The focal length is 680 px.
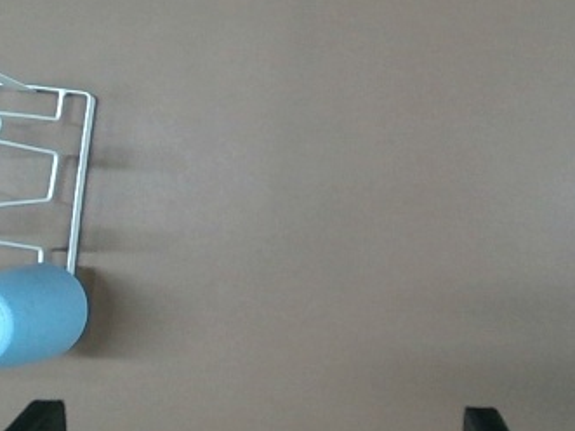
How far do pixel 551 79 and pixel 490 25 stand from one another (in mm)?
72

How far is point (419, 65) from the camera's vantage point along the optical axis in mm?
595

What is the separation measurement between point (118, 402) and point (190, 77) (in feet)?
0.970

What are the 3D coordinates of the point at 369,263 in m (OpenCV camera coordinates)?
(0.072, 0.042, 0.595)

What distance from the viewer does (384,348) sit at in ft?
1.945

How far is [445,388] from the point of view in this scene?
589 millimetres

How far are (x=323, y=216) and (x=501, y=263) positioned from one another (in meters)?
0.161

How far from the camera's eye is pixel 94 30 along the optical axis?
2.001ft

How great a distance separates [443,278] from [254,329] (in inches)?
6.78

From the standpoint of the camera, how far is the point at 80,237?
1.997 ft

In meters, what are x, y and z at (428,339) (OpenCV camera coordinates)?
(0.124, 0.108, 0.591)

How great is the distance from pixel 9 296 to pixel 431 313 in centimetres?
34.1

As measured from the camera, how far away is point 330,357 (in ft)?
1.953

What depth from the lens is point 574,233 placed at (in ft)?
1.921

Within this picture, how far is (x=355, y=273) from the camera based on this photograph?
59.5 cm

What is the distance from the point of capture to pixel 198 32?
60.5 centimetres

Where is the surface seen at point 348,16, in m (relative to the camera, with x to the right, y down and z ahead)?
(0.055, -0.179, 0.598)

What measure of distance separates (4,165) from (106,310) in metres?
0.160
